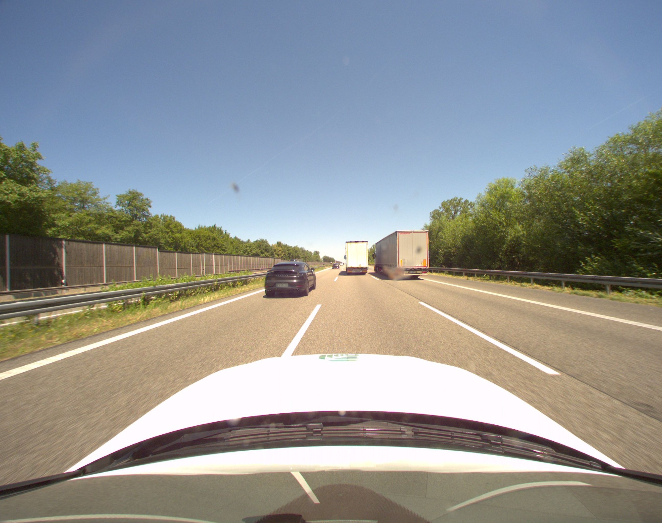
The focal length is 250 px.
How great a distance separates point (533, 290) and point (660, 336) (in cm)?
772

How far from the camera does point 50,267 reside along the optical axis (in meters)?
23.3

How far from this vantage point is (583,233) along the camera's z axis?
13.5 metres

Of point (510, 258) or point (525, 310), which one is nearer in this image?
point (525, 310)

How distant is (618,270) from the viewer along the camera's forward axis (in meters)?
11.8

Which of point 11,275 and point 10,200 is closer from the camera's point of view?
point 10,200

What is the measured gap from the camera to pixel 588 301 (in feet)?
27.2

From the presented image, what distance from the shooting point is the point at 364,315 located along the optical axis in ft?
23.3

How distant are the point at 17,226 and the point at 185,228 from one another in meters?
26.8

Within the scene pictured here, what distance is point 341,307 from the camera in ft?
27.6

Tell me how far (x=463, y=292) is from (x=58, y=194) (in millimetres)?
45570

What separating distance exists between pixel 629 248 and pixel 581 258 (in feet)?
9.55

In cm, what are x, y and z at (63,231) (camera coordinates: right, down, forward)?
(-2778, -284, 2525)

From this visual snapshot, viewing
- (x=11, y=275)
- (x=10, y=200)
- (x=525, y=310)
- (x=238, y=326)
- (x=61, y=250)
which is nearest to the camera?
(x=238, y=326)

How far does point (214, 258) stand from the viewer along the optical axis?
50.7 m

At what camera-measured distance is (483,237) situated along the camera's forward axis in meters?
23.5

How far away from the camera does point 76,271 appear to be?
2564 cm

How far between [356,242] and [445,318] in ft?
72.0

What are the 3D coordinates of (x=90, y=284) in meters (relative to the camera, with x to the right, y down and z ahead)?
(-26.61, 2.58, 26.84)

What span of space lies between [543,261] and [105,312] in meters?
23.4

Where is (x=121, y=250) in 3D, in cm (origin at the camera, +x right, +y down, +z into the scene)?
(-2660, -122, 3084)

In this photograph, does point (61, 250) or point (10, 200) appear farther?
point (61, 250)

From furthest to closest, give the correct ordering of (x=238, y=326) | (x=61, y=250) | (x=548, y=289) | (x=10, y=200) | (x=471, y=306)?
1. (x=61, y=250)
2. (x=10, y=200)
3. (x=548, y=289)
4. (x=471, y=306)
5. (x=238, y=326)
